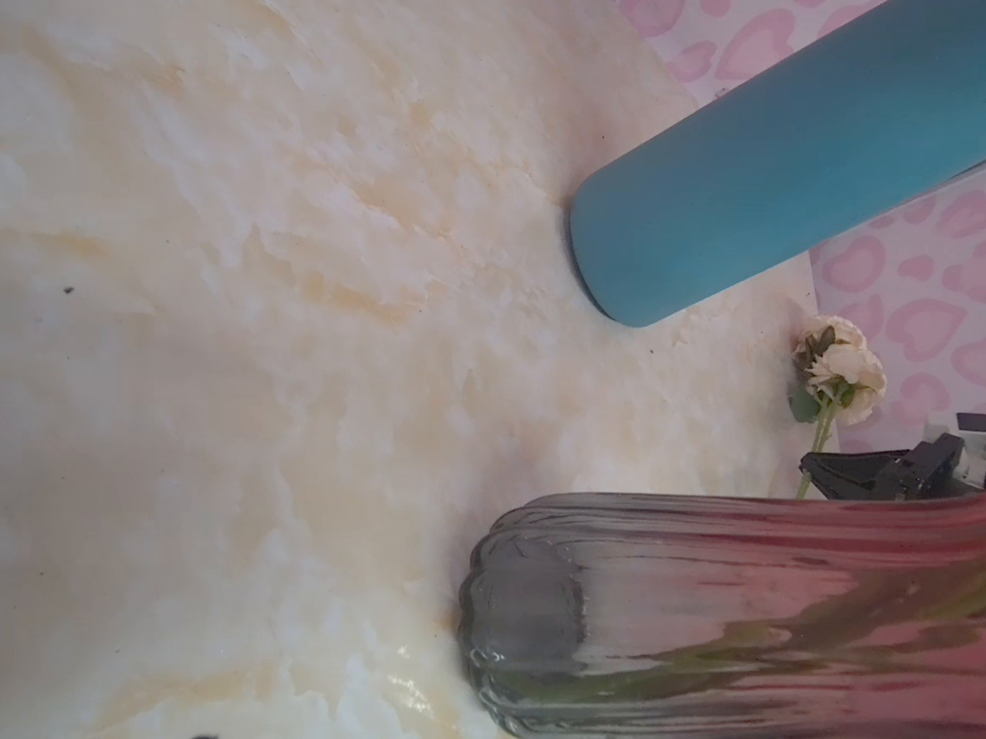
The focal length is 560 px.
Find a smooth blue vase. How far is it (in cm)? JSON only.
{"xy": [929, 83], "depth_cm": 22.9}
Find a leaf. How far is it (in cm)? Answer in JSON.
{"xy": [802, 401], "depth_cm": 60.6}
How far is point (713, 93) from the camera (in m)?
0.599
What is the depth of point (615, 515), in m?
0.210
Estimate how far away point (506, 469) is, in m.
0.281
